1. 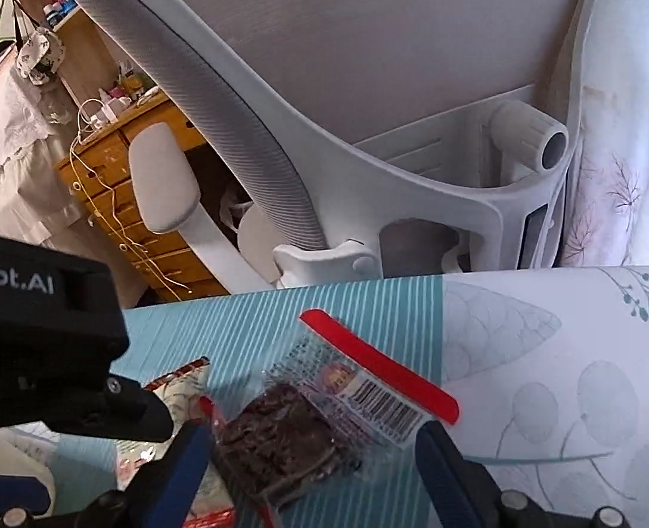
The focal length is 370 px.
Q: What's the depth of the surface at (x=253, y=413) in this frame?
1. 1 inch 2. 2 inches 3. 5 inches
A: 3
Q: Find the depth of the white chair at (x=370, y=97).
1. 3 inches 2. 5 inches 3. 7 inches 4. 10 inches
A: 4
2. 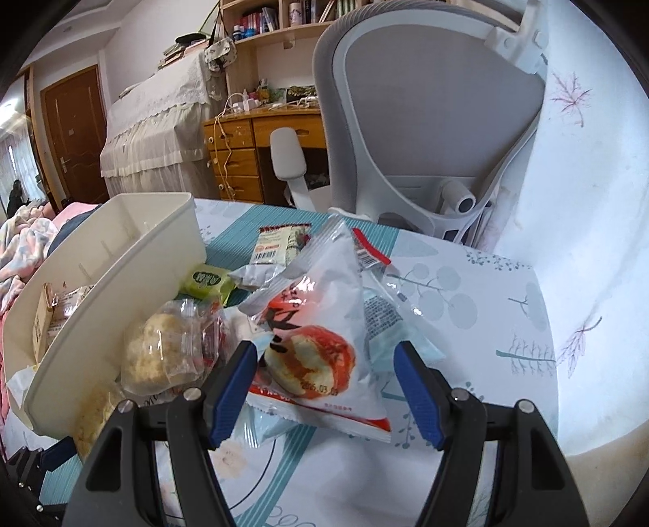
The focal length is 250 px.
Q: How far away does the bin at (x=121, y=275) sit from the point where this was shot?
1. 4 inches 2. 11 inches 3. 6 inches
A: 3
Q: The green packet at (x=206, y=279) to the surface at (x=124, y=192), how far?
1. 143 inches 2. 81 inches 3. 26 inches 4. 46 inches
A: 2
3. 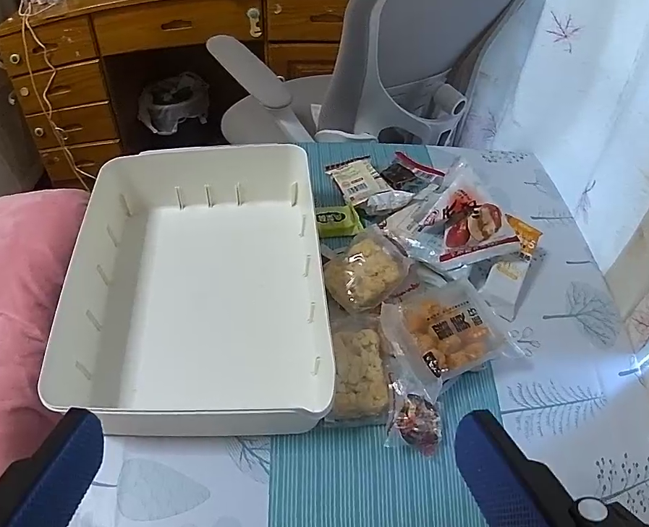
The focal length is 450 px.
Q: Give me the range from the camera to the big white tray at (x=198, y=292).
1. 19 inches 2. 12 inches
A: 1
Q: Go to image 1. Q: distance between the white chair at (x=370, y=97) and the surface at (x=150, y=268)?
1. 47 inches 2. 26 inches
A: 1
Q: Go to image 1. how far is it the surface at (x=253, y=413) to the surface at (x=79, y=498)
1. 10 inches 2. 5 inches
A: 2
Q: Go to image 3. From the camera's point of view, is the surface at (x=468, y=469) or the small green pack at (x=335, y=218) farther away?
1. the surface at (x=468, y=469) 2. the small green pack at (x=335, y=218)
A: 2
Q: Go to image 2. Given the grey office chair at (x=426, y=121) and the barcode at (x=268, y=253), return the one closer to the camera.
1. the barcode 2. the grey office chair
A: 1
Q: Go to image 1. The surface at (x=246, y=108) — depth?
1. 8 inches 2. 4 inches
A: 1
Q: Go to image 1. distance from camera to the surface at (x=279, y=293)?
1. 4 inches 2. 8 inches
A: 2
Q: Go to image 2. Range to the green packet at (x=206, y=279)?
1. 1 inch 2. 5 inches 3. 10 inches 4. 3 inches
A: 3
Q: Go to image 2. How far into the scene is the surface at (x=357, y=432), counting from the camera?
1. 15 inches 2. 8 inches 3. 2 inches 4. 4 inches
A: 4
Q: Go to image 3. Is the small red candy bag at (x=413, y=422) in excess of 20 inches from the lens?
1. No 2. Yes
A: 1
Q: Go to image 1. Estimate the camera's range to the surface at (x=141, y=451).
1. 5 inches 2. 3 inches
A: 1
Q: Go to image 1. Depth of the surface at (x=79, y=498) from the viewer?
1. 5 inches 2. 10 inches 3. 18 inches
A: 1
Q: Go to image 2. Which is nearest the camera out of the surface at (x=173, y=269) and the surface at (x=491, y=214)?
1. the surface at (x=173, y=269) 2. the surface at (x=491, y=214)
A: 1
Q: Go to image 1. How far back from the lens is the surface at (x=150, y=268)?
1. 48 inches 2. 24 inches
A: 1
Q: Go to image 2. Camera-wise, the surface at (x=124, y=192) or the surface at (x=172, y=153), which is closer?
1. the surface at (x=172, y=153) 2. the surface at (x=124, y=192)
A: 1
